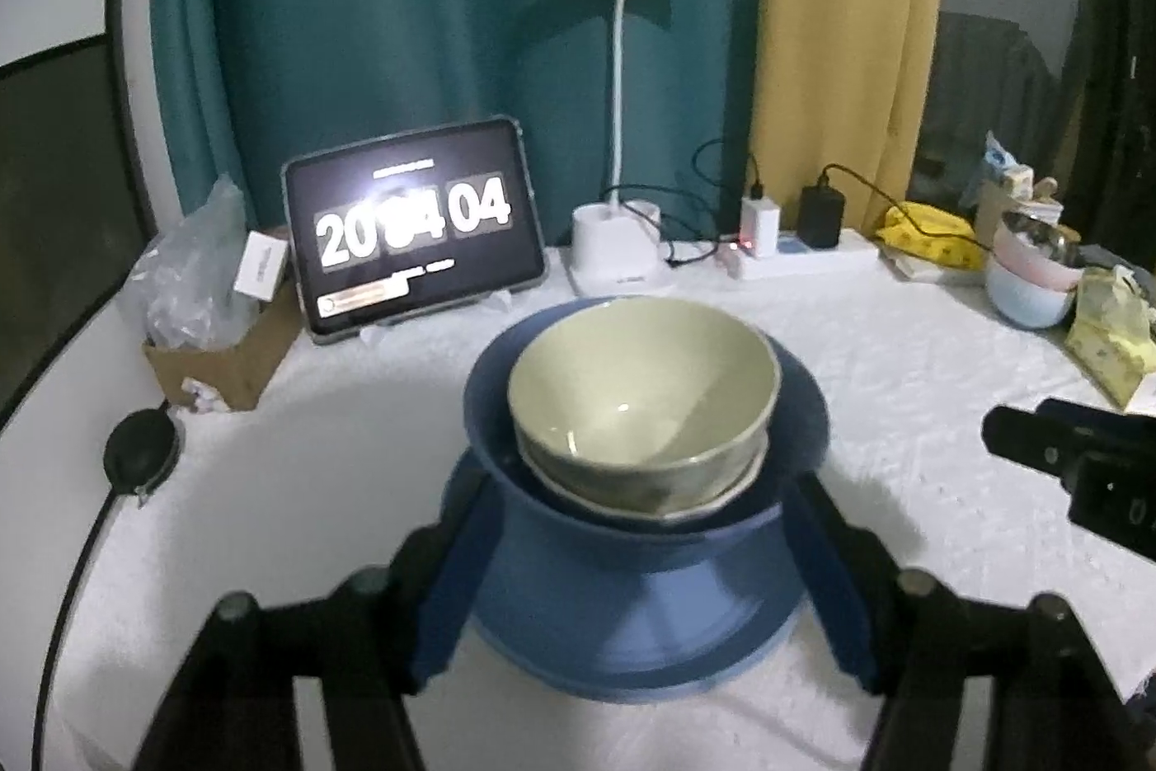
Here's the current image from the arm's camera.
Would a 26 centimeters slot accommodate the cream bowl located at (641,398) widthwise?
yep
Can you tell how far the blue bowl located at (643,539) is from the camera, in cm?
Roughly 16.3 centimeters from the viewpoint.
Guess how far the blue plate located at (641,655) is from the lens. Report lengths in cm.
Approximately 20.6 centimeters.
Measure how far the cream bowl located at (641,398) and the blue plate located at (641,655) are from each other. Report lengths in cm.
Somewhere around 13.4 centimeters.
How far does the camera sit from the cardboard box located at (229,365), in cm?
It's roughly 31.2 centimeters from the lens.
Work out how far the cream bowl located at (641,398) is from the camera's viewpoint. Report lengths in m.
0.273 meters from the camera.
